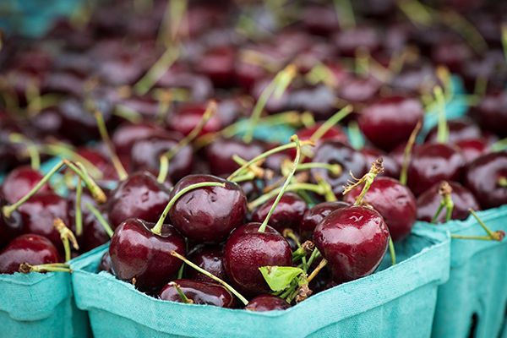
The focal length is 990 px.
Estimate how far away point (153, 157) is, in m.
0.410
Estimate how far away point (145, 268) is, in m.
0.321
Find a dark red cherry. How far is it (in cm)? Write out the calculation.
Position in the image: (208, 209)
Endpoints: (169, 212), (246, 206)
Span in the image = sqrt((246 - 169)**2 + (212 - 206)**2) = 77 px
Real span ~ 2.6 cm
Distance = focal length * real span / span in the image = 990 * 2.6 / 77 = 33.4 cm
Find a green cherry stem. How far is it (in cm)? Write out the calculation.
Position in the image: (284, 185)
Endpoints: (263, 231), (298, 139)
Span in the image = sqrt((298 - 263)**2 + (231 - 139)**2) = 98 px
Real span ~ 3.2 cm
Distance = focal length * real span / span in the image = 990 * 3.2 / 98 = 32.3 cm
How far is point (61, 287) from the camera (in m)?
0.337
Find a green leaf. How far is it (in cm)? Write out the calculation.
Position in the image: (280, 275)
Endpoints: (264, 277), (302, 271)
Span in the image = sqrt((302 - 264)**2 + (277 - 271)**2) = 38 px
Real span ~ 1.2 cm
Distance = focal length * real span / span in the image = 990 * 1.2 / 38 = 31.3 cm
